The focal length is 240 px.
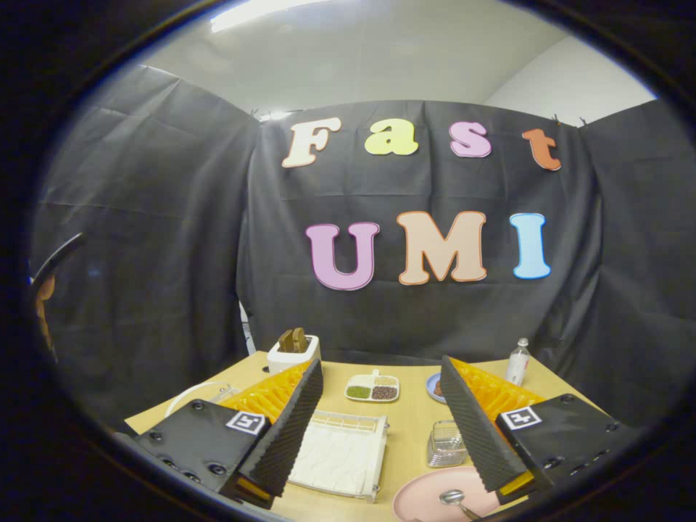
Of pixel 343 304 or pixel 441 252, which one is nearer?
pixel 441 252

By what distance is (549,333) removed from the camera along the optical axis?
676 mm

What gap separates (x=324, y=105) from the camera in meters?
1.157

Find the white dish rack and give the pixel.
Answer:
(342, 454)

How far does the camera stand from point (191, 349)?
783 mm

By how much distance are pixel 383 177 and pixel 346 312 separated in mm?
663

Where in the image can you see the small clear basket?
(446, 444)

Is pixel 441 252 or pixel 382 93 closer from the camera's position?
pixel 441 252

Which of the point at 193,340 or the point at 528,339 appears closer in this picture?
the point at 528,339

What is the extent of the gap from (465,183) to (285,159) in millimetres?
865

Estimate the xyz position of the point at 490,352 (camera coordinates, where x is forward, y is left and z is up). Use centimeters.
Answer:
(76.7, -56.4, -42.8)

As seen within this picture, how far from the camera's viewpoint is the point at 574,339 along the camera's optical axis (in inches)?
24.24

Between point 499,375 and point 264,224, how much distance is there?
1.198m

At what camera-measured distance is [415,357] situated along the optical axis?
2.866 feet

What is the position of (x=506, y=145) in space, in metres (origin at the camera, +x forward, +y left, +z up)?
(0.782, -0.691, 0.628)

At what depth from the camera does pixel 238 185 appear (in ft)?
3.431

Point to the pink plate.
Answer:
[423,500]

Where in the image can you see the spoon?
(454, 499)

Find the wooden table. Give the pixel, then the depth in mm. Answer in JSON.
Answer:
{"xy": [415, 428], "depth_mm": 418}

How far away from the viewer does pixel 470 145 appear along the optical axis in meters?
0.838

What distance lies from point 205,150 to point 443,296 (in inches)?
50.23

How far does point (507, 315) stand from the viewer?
759 millimetres
